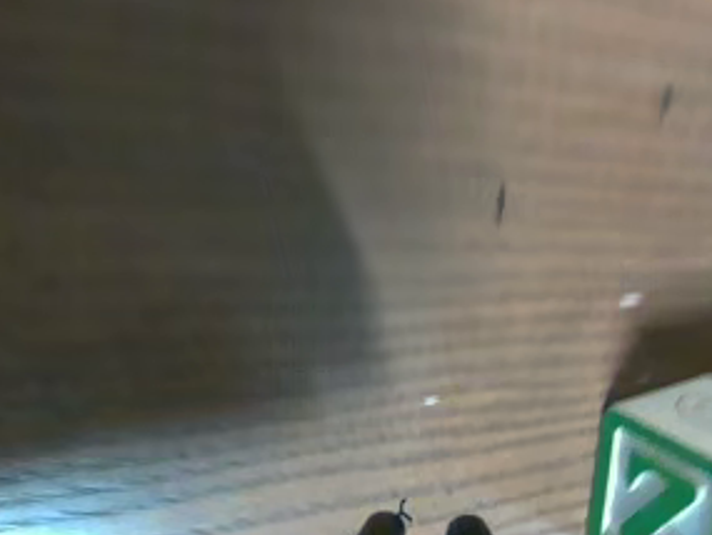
From the viewpoint of this photo, the spot at x=448, y=131 is 113 mm away.
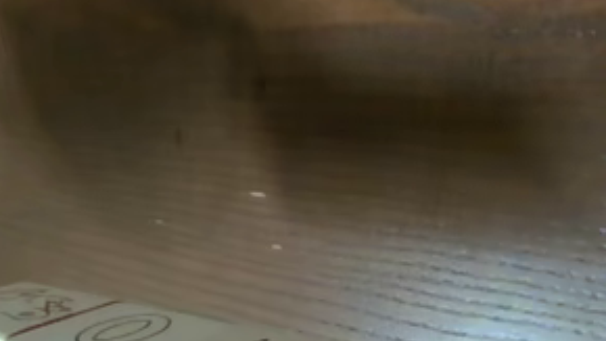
From the viewpoint of this photo, the spot at x=97, y=220 is 257 mm away.
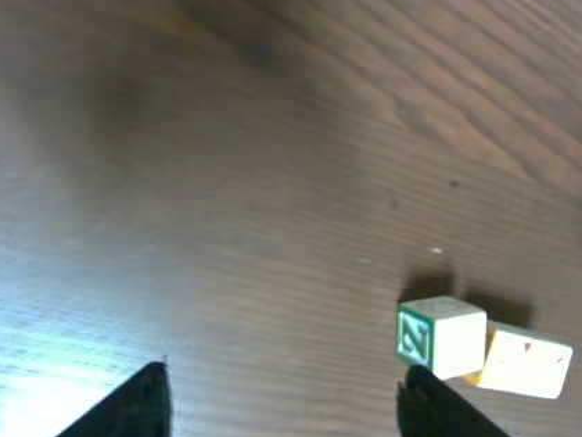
From the viewpoint of this photo, the spot at x=25, y=235 is 163 mm away.
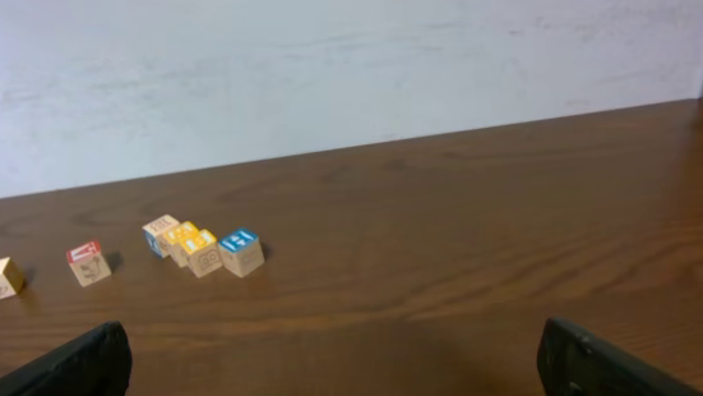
From the viewpoint of this photo, the spot at x=336, y=1 is 526 mm away.
